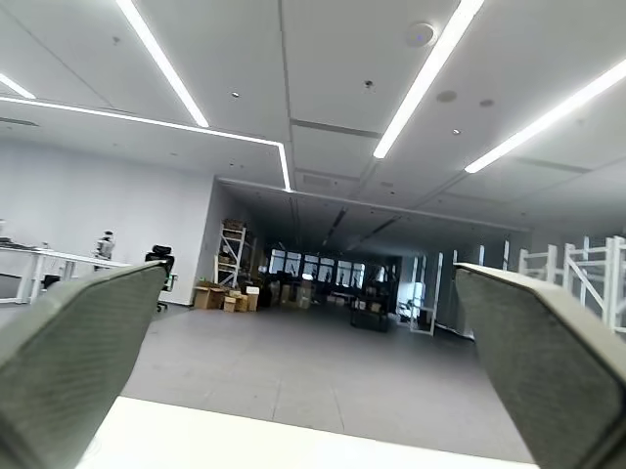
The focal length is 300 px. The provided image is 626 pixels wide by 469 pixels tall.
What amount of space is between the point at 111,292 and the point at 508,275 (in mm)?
93

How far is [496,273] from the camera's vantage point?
0.07 m

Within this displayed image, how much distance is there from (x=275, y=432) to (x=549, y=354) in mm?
434

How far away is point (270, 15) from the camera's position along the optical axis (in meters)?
1.83

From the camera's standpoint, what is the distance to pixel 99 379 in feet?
0.21

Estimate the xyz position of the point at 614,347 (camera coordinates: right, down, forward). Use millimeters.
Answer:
(51, 16, 49)

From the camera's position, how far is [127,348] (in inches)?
2.93

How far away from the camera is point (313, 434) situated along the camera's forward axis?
425 millimetres

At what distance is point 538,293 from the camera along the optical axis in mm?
60

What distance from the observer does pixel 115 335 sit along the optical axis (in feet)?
0.23

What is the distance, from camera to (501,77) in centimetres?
198.3

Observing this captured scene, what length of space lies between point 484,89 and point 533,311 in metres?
2.63

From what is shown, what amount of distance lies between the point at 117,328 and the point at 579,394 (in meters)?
0.09

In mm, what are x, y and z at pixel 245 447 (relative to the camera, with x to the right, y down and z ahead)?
(-84, 246, 373)

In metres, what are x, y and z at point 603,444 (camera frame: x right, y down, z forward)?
(0.048, 0.032, 0.047)

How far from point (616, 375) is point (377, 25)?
223.6 cm

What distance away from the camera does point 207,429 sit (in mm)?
402

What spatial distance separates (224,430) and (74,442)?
1.340 ft
